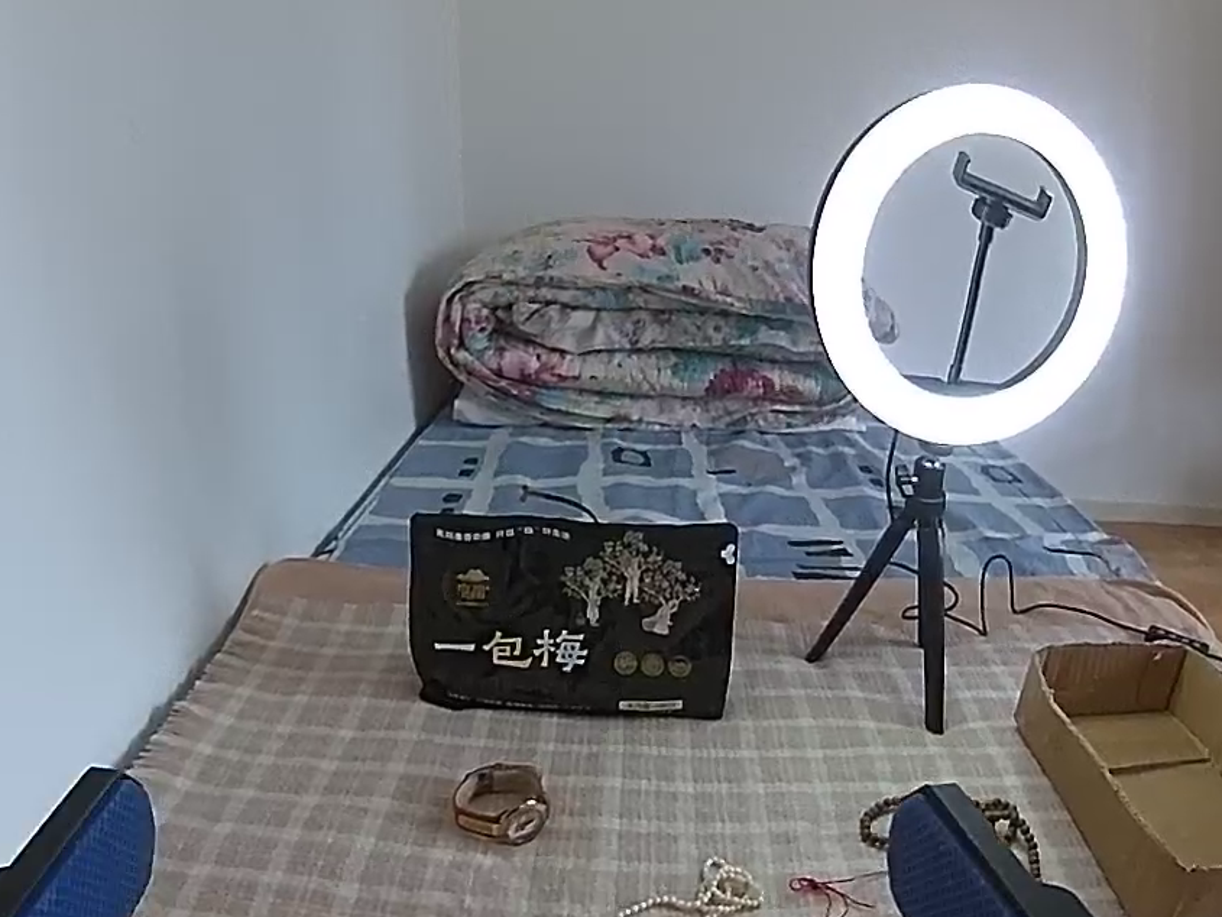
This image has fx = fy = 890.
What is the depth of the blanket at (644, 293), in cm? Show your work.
Actual size ≈ 33.4 cm
Edge pixels: (644, 220), (644, 423)
Size in pixels = 423 - 220 = 203 px
Depth = focal length × actual size / size in pixels = 890 × 33.4 / 203 = 146.4 cm
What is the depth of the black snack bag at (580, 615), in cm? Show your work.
Actual size ≈ 23.4 cm
Edge pixels: (410, 610), (732, 621)
Size in pixels = √((732 - 410)² + (621 - 610)²) = 322 px
Depth = focal length × actual size / size in pixels = 890 × 23.4 / 322 = 64.7 cm
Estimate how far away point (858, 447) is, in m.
1.340
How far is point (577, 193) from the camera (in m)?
1.757
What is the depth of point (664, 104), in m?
1.666
